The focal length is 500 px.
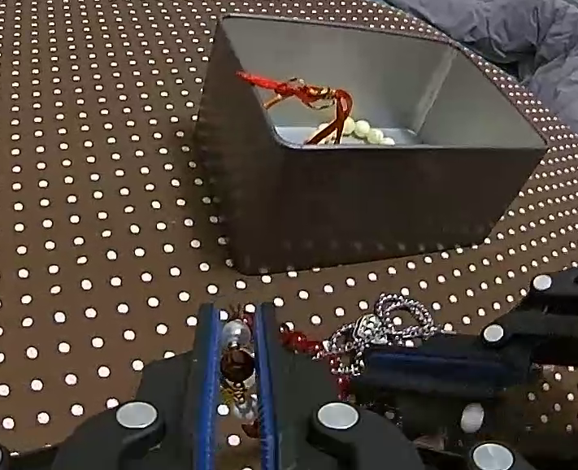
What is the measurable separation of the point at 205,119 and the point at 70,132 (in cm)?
6.8

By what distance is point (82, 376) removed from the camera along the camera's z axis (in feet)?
0.51

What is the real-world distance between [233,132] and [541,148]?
13.9 centimetres

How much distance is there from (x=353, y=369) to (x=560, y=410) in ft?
0.36

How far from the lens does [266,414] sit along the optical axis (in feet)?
0.28

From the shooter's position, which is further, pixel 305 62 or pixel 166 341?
pixel 305 62

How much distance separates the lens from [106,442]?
72 millimetres

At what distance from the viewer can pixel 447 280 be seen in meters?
0.23

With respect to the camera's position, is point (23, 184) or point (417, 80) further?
point (417, 80)

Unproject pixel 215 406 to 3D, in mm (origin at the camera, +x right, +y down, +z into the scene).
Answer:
(-13, 32, 89)

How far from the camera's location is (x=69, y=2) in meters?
0.31

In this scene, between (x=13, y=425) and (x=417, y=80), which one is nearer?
(x=13, y=425)

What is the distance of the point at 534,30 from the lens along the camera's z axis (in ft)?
3.52

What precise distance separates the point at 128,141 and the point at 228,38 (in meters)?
0.08

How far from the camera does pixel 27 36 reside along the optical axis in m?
0.27

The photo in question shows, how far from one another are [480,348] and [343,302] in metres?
0.07

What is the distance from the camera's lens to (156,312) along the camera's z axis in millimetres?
179

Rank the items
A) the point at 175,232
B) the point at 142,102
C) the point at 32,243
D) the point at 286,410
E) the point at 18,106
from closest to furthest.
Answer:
the point at 286,410
the point at 32,243
the point at 175,232
the point at 18,106
the point at 142,102

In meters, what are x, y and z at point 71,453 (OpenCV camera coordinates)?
(-0.033, 0.035, 0.068)

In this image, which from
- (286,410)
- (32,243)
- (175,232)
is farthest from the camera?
(175,232)

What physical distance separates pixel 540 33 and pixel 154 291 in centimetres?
121.9

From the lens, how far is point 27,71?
0.25 meters

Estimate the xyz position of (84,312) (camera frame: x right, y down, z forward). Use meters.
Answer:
(-0.073, 0.029, 0.170)
